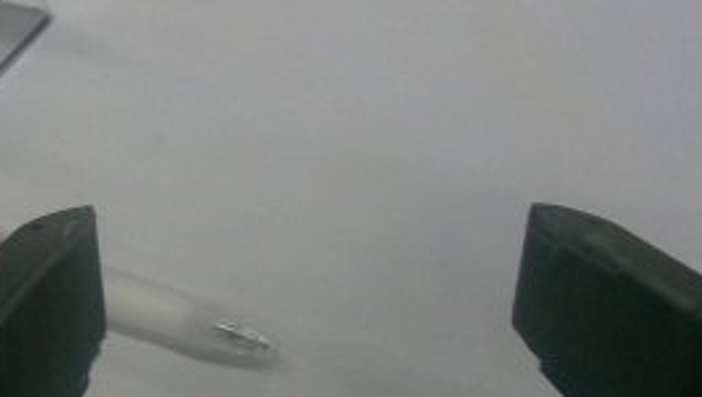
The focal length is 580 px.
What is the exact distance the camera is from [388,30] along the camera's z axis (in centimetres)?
22.5

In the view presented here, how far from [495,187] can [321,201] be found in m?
0.052

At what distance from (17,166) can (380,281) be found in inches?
4.93

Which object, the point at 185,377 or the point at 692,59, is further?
the point at 692,59

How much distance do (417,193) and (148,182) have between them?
84mm

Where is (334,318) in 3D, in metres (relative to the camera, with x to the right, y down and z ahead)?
(-0.004, 0.032, 0.152)

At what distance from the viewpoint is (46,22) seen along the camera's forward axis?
0.744ft

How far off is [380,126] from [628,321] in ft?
0.405

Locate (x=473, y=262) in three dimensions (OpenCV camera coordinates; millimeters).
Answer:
(33, 18, 164)

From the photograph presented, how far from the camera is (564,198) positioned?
0.179m

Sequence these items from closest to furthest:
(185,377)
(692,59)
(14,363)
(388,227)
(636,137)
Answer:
(14,363)
(185,377)
(388,227)
(636,137)
(692,59)

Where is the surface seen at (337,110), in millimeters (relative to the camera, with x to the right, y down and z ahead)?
(-5, -29, 199)

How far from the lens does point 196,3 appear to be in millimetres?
235

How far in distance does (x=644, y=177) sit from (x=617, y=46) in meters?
0.060

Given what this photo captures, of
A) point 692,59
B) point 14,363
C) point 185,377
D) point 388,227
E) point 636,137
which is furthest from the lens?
point 692,59

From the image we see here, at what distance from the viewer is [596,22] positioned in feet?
0.754

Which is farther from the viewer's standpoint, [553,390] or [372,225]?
[372,225]

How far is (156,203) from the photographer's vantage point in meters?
0.173

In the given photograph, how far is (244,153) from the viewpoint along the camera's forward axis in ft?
0.611

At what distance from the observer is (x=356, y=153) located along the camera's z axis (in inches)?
7.38

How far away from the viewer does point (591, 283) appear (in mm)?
88

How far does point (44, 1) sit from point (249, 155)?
0.118m

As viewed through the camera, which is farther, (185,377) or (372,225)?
(372,225)
